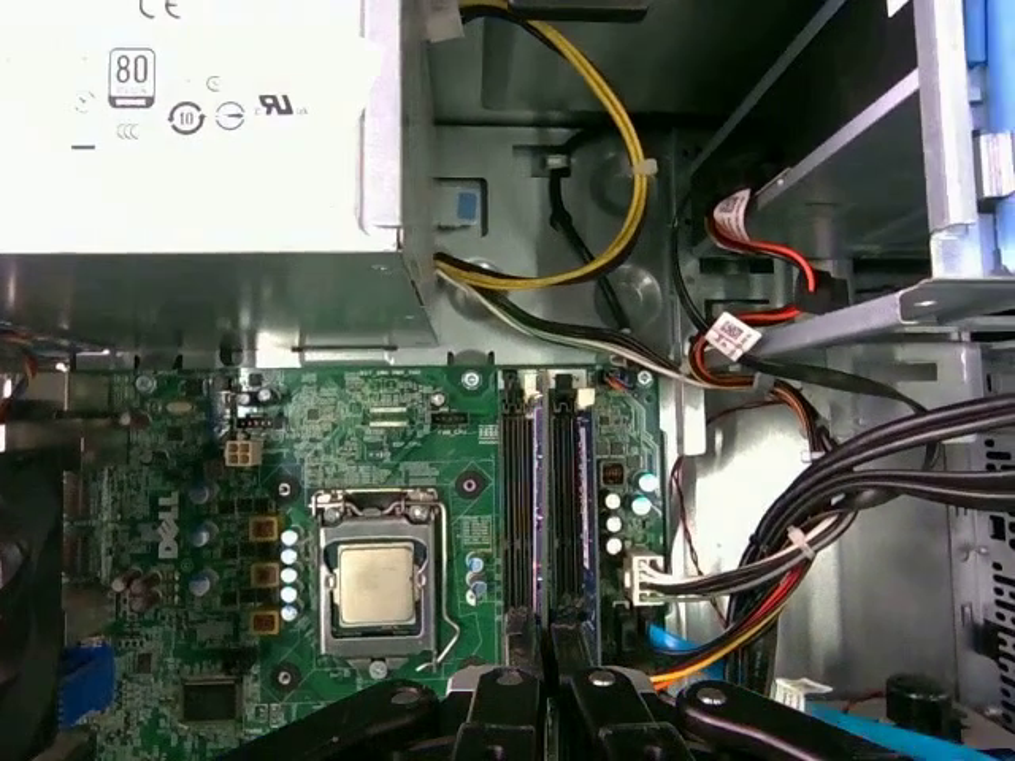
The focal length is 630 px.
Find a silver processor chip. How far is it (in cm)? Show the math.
Position in the image: (375, 593)
Edge pixels: (373, 543), (375, 626)
Size in pixels = √((375 − 373)² + (626 − 543)²) = 83 px
Real size ≈ 3.3 cm
Depth = focal length × real size ÷ size in pixels = 630 × 3.3 ÷ 83 = 25.0 cm
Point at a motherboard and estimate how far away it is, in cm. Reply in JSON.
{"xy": [305, 538], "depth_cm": 25.3}
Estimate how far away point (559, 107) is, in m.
0.264
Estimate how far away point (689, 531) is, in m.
0.261
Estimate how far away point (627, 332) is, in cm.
27.1
